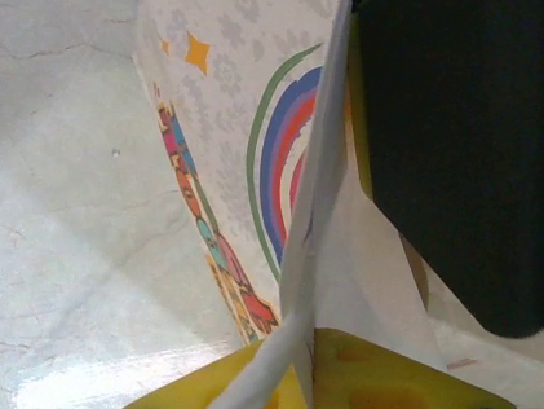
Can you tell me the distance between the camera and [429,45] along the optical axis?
64 mm

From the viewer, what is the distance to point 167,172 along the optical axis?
0.29 metres

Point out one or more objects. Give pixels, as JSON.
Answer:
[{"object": "paper", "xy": [313, 177]}]

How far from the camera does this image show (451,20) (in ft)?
0.19

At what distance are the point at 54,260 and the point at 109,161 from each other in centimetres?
5.8

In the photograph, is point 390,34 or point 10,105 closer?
point 390,34

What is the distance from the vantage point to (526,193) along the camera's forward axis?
0.06 meters

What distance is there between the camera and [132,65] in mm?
280

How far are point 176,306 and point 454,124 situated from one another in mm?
253

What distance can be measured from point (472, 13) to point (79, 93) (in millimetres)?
253

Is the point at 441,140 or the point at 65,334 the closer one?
the point at 441,140

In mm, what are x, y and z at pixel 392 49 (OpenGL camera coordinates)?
(18, 23, -73)

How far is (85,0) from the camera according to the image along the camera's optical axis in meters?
0.27

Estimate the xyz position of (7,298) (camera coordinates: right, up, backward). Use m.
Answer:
(-0.133, -0.047, -0.268)

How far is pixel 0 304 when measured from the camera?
0.879ft

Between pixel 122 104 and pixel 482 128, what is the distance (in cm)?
24.9

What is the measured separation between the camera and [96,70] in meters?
0.27

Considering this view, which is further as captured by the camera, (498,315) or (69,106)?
(69,106)
